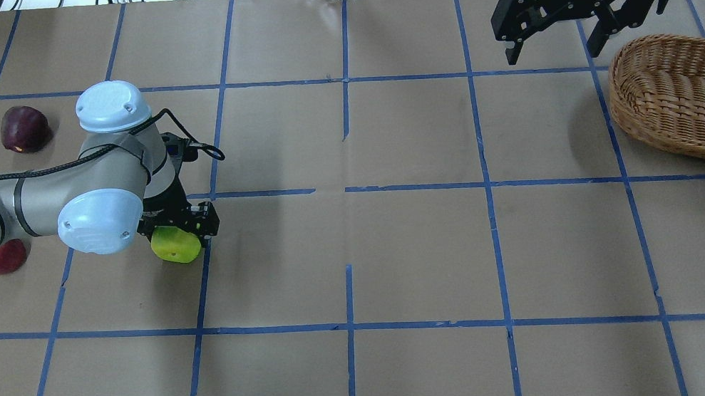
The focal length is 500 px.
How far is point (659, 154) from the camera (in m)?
0.87
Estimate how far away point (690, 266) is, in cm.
79.7
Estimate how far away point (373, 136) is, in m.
0.93
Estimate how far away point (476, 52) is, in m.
0.99
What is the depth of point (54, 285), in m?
0.84
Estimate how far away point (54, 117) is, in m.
0.97
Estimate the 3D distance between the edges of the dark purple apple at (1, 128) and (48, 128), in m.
0.08
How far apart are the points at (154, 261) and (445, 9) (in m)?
0.76
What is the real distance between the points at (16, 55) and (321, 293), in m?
0.84
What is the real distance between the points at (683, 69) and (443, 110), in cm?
44.8
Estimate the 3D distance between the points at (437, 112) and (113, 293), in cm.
65.6
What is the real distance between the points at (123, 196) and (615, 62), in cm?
84.2
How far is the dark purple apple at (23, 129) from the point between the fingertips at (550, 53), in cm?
88.7
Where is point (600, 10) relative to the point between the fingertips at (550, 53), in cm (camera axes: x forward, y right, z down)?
-8.1, 1.4, -1.9
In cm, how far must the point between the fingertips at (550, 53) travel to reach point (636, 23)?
8.6
